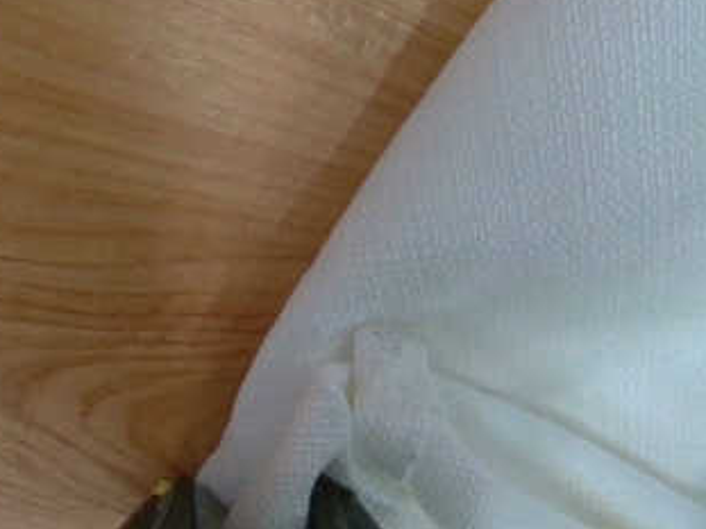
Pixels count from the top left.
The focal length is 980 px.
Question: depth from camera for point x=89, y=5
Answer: 111 mm.

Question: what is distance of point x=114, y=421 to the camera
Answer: 137 mm.

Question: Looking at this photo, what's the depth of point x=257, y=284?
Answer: 135 mm.

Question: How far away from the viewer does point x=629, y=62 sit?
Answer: 133 mm.

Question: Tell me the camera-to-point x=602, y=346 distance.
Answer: 154 mm.

